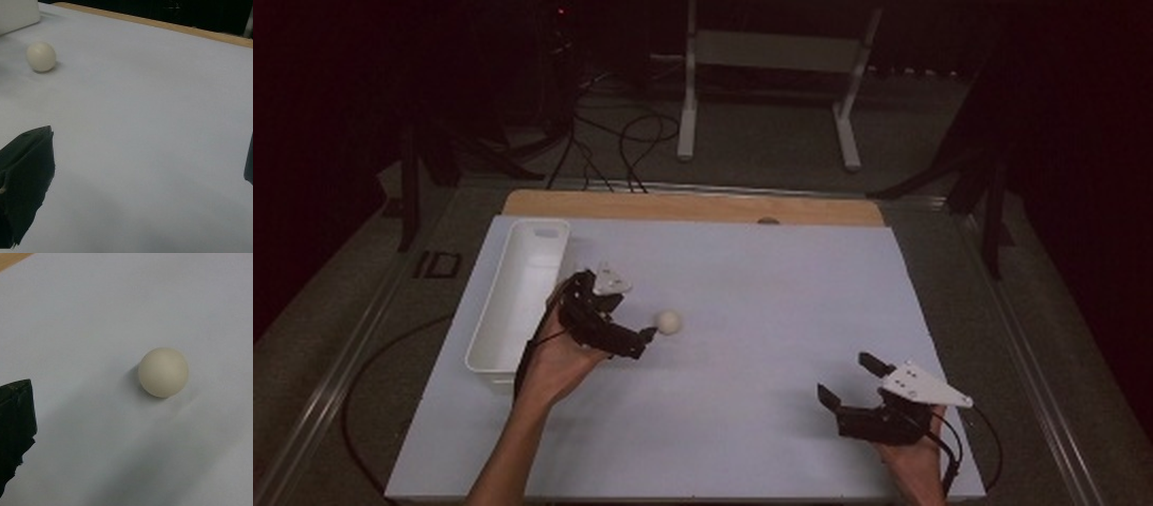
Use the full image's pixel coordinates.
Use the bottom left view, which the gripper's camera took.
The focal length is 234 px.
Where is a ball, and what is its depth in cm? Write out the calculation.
Location: (163, 373)
Endpoints: (137, 373), (188, 373)
Apparent size = 188 - 137 = 51 px
Real size ~ 3.9 cm
Depth = focal length * real size / apparent size = 234 * 3.9 / 51 = 17.9 cm
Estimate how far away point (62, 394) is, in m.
0.206
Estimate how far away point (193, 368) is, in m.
0.213
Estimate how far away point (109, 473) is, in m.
0.174
